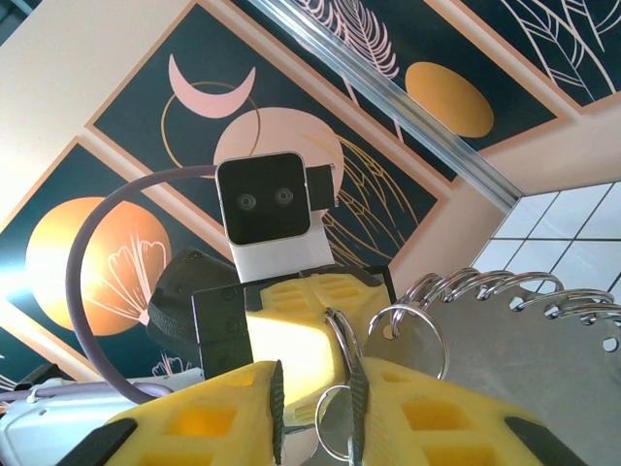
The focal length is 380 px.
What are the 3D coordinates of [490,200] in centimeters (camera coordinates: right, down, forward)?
(36.8, -7.5, 77.9)

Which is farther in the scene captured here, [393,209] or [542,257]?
[393,209]

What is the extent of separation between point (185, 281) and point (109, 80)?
63.2cm

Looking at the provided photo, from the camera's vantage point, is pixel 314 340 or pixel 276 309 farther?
pixel 276 309

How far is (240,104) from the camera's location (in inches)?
28.97

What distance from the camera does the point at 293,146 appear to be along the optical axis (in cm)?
74.6

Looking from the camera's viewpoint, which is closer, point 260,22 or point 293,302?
point 293,302

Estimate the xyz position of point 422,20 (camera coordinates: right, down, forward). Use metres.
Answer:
(0.160, -0.308, 0.543)

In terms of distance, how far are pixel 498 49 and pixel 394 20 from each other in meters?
0.168

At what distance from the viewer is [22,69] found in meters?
0.691

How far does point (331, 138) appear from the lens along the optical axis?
2.470ft

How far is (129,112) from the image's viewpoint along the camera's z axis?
0.713 m

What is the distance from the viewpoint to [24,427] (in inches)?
11.78

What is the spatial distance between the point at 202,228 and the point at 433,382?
694mm

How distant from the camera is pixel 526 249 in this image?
1.938 feet

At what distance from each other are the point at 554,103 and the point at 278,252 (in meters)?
0.504

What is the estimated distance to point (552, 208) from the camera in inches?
23.75

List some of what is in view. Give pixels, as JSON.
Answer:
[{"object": "punched metal plate", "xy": [525, 369]}]
